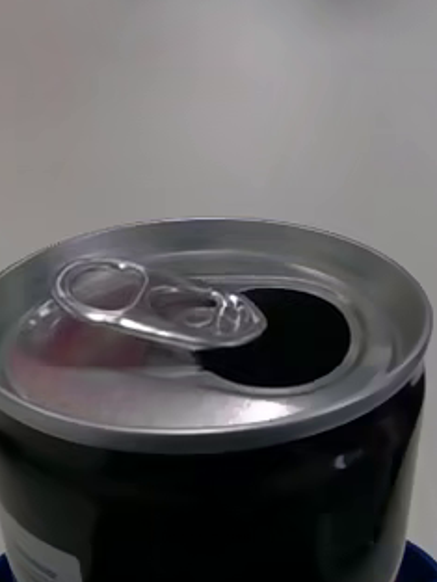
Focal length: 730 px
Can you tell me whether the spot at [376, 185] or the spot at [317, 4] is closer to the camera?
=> the spot at [376, 185]
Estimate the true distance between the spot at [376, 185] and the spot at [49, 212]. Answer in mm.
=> approximately 140 mm
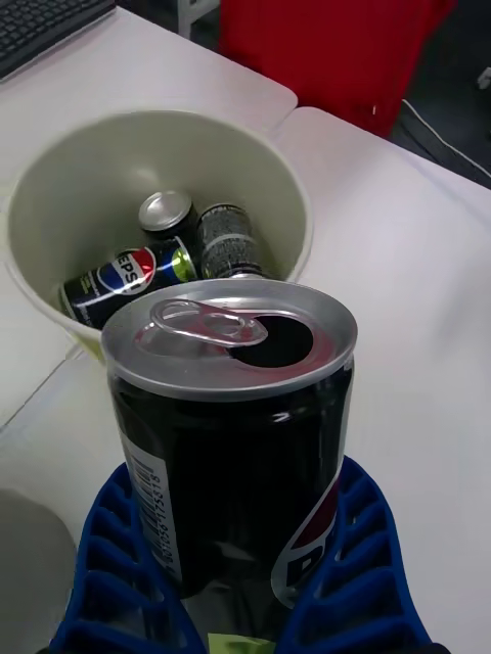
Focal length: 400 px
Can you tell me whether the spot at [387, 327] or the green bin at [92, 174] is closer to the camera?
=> the green bin at [92, 174]
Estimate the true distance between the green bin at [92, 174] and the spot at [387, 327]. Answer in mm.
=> approximately 375 mm
